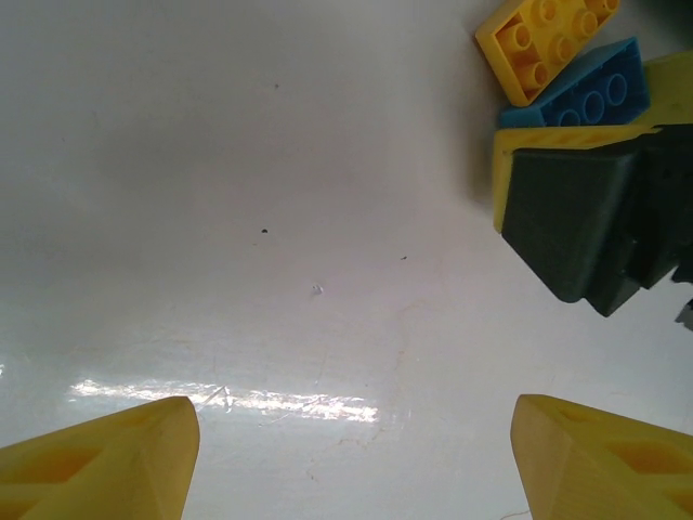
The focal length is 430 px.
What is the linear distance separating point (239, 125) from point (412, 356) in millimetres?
116

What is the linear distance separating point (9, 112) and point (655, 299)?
32.0cm

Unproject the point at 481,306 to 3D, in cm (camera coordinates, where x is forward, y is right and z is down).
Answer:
(19.7, 6.2, 2.2)

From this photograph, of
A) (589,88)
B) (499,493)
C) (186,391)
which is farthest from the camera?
(499,493)

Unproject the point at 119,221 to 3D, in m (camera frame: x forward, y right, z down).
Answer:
(0.128, -0.069, -0.011)

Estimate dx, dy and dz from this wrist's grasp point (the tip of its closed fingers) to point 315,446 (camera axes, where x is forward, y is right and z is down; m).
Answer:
(0.078, -0.014, 0.041)

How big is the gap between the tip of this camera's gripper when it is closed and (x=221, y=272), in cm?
7.3

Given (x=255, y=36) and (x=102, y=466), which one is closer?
(x=102, y=466)

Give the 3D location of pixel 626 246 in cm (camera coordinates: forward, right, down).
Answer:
(12.4, 8.2, -0.4)

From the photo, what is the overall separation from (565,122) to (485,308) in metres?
0.086

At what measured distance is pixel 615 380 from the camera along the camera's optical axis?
254 mm

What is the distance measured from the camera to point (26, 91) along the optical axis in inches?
4.46

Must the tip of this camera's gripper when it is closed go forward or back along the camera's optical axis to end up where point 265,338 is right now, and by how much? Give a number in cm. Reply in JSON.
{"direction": "forward", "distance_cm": 6.1}

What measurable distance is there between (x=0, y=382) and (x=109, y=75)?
0.309 feet

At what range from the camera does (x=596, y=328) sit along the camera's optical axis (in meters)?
0.237

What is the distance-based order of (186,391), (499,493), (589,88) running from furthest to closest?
(499,493)
(589,88)
(186,391)

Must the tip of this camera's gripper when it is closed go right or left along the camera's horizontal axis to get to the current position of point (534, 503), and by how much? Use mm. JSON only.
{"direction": "right", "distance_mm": 36}

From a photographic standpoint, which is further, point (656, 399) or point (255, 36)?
point (656, 399)

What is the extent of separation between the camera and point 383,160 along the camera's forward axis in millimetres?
162

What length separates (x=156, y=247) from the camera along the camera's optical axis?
13.4cm

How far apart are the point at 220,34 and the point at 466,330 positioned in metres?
0.153

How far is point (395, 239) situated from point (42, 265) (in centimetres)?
11.8

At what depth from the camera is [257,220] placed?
0.146 metres

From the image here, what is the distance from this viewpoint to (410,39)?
0.521 ft

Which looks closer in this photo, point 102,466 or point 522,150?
point 102,466

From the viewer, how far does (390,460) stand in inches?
7.45

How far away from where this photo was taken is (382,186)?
0.164m
